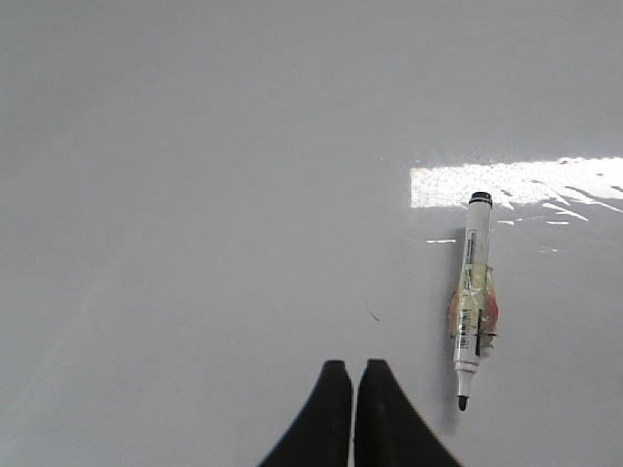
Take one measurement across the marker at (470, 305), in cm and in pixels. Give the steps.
Real span ≈ 13.7 cm
Opposite edges: (463, 410), (478, 192)
Apparent span = √((478 − 463)² + (410 − 192)²) = 219 px
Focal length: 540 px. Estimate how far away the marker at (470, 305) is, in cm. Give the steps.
Distance = focal length × real span / apparent span = 540 × 13.7 / 219 = 33.8 cm
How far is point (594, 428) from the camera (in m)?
0.32
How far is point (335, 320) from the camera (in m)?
0.35
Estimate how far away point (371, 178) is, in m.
0.40
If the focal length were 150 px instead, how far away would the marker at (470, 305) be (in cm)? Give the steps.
Distance = focal length × real span / apparent span = 150 × 13.7 / 219 = 9.4 cm
